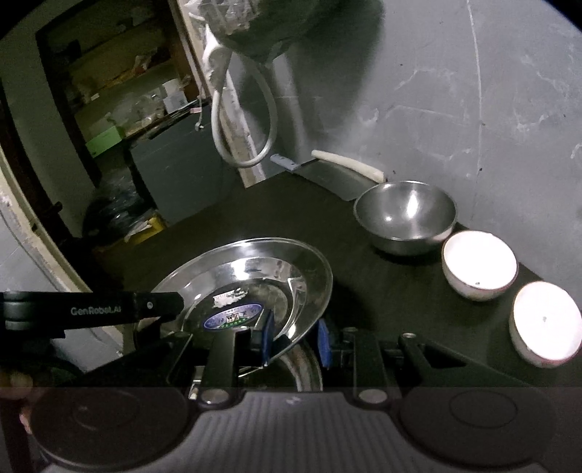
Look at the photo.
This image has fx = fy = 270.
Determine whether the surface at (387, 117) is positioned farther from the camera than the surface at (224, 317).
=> Yes
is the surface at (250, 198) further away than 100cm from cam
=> No
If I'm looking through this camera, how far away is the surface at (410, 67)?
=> Close to 26.2cm.
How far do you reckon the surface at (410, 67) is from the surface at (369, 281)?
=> I'd say 27.7cm.
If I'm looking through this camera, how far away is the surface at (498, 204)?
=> Approximately 25.2cm.
